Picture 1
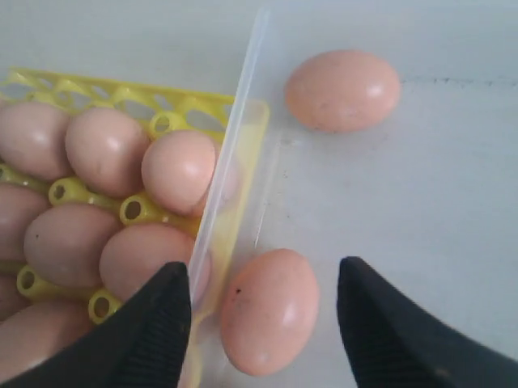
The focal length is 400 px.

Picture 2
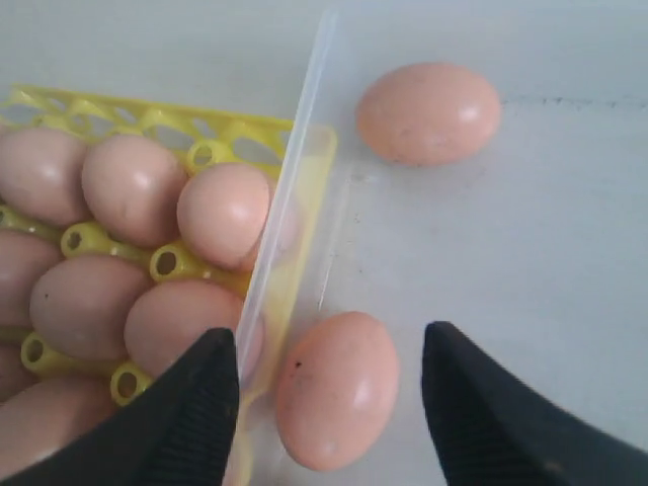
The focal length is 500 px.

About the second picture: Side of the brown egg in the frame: left.
